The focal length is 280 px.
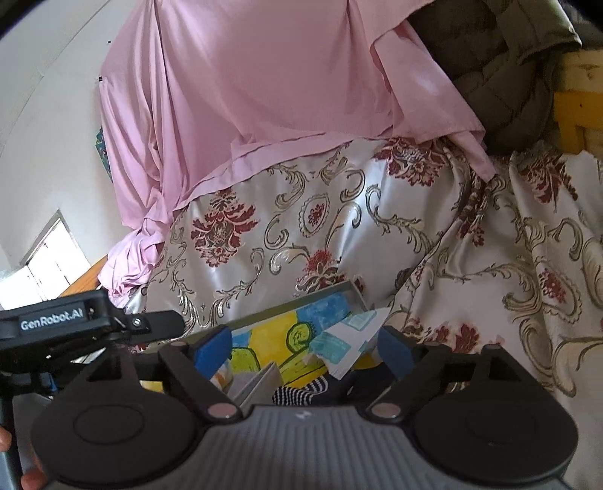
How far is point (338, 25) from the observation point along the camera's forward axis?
581 millimetres

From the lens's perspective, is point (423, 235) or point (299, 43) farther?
point (299, 43)

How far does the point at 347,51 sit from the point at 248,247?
62.3 cm

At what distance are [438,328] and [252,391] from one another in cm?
19.6

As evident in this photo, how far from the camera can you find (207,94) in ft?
2.283

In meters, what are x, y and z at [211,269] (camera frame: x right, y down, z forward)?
(-0.157, 0.011, 0.454)

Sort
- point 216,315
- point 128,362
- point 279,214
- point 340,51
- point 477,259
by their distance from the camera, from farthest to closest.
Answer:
point 340,51
point 279,214
point 216,315
point 477,259
point 128,362

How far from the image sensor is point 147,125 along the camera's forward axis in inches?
30.81

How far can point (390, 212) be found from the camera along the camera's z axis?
0.383m

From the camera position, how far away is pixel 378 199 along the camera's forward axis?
1.265 ft

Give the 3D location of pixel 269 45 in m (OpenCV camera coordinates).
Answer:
(-0.105, -0.637, 0.634)

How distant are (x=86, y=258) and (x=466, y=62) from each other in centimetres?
172.8

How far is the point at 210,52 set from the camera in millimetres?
650

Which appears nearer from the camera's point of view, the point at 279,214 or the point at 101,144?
the point at 279,214

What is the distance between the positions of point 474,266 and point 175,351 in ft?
1.181

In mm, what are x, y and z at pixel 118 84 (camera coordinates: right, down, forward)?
(-724, -694, 737)

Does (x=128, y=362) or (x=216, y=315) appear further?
(x=216, y=315)

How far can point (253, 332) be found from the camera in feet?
1.200

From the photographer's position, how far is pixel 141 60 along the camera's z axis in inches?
27.01

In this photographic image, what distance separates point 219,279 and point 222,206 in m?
0.177

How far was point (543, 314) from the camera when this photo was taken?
19.1 centimetres

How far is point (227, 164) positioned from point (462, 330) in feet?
1.991

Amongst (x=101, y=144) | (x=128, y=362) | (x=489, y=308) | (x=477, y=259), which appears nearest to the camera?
(x=128, y=362)
